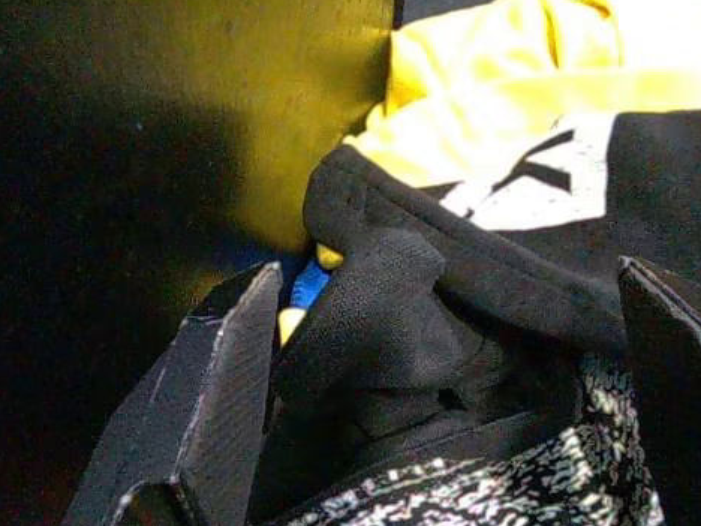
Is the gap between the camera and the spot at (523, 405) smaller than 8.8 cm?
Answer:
No
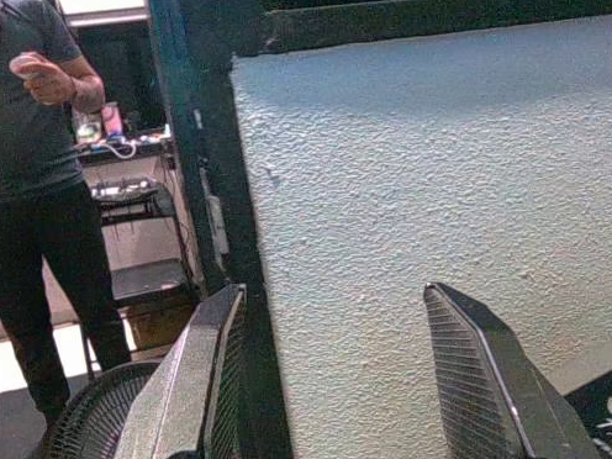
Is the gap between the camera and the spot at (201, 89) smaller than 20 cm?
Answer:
No
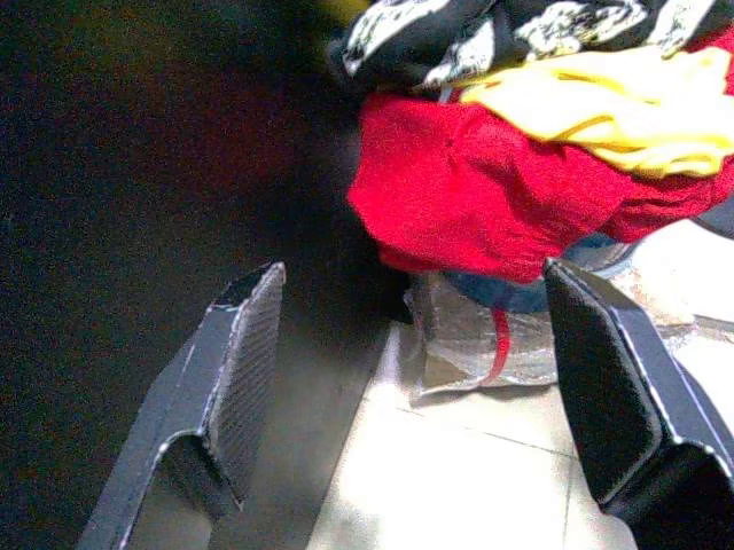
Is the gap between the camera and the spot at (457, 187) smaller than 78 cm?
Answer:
Yes
